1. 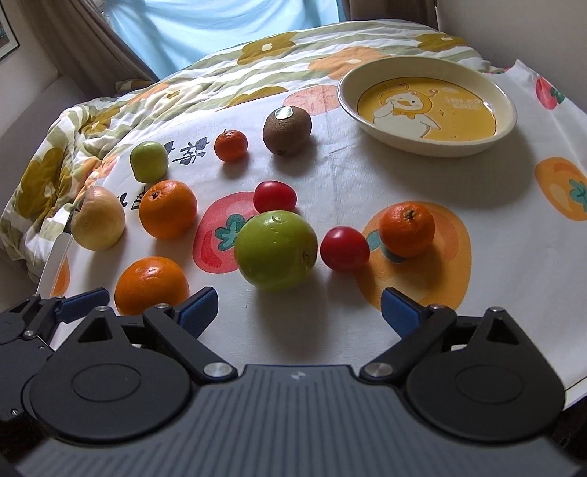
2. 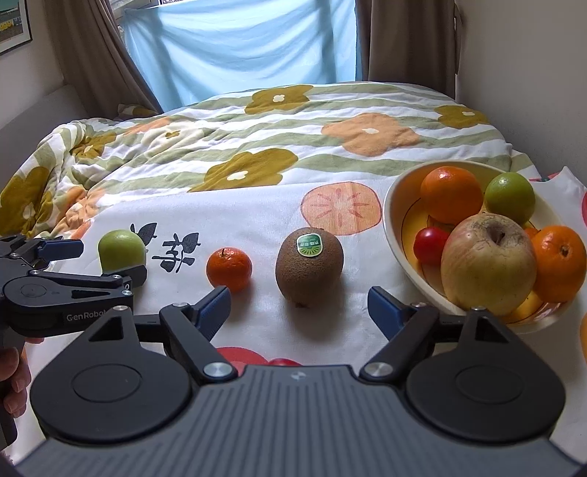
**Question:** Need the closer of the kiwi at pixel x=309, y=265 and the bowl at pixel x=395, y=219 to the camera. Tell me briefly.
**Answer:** The kiwi is closer to the camera.

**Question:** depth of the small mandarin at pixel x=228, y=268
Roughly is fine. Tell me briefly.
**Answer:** Depth: 8 inches.

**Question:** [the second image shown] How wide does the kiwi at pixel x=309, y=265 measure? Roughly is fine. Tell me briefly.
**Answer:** Just about 2 inches.

